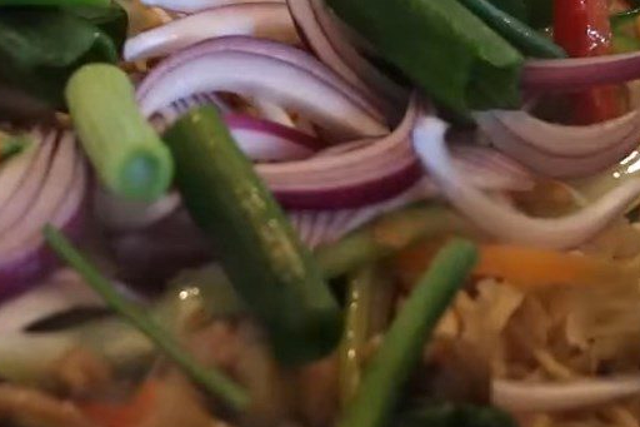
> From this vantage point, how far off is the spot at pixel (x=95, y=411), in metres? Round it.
0.33
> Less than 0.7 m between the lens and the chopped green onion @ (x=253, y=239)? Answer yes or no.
yes
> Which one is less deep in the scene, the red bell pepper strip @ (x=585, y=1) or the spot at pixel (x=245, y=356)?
spot at pixel (x=245, y=356)
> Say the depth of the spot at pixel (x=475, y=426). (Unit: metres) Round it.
0.34
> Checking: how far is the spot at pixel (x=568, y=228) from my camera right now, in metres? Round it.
0.37
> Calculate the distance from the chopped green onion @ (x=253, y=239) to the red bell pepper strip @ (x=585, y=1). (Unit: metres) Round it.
0.11
